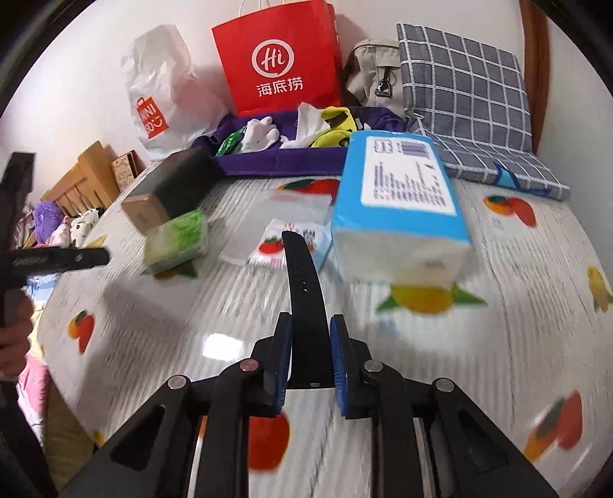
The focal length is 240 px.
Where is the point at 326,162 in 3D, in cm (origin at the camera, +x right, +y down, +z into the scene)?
(1.8, -11.6, 26.4)

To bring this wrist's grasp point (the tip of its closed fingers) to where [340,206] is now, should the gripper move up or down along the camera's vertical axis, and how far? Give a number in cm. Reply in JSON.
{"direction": "up", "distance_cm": 7.1}

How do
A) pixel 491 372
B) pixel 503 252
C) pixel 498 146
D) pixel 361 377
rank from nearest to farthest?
pixel 361 377, pixel 491 372, pixel 503 252, pixel 498 146

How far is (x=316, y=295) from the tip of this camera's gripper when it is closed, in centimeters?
1.8

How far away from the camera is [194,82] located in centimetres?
35.2

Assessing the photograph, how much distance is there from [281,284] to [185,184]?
0.620ft

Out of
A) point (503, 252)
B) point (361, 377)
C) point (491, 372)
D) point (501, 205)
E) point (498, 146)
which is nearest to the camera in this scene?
point (361, 377)

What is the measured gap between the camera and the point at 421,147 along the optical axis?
18.7cm

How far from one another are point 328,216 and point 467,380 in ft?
0.602

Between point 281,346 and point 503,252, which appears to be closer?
point 281,346

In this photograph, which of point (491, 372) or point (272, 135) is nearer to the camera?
point (491, 372)

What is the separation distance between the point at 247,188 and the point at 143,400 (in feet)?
0.867

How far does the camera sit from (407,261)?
0.143 metres

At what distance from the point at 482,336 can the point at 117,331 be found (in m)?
0.323

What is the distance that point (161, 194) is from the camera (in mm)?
221

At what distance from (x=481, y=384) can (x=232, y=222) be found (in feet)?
0.887

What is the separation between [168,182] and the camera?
0.748ft

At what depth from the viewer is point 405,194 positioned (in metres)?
0.145

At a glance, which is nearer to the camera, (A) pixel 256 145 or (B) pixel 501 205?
(B) pixel 501 205

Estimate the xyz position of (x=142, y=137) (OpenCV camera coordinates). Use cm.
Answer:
(-41.8, -30.4, 41.3)

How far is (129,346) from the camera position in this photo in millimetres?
162

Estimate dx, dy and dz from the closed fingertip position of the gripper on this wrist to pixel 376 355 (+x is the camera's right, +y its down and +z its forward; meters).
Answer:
(0.040, 0.023, 0.007)

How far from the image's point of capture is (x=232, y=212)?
0.261 metres

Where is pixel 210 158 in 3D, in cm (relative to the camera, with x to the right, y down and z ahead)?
(-14.2, -14.4, 28.9)

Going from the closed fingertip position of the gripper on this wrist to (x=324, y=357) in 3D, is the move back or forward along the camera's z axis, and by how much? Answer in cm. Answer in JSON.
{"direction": "back", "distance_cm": 2.5}

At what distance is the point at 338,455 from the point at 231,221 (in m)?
0.238

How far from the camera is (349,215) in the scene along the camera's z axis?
5.54 inches
